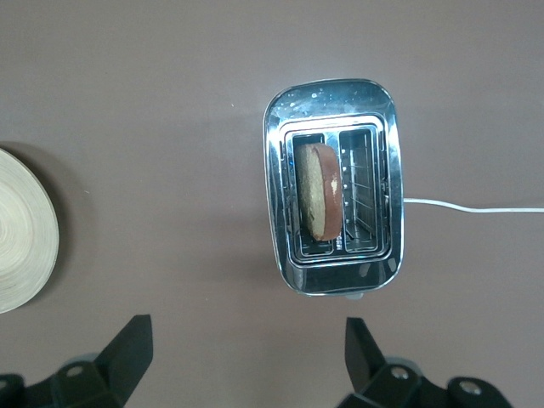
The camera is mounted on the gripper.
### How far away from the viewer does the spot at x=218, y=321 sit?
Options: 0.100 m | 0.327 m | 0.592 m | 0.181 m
0.592 m

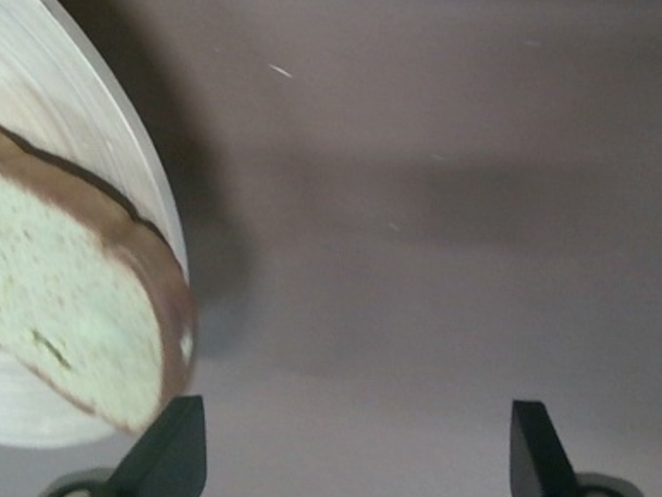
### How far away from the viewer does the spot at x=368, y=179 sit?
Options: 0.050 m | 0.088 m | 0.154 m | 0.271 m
0.271 m

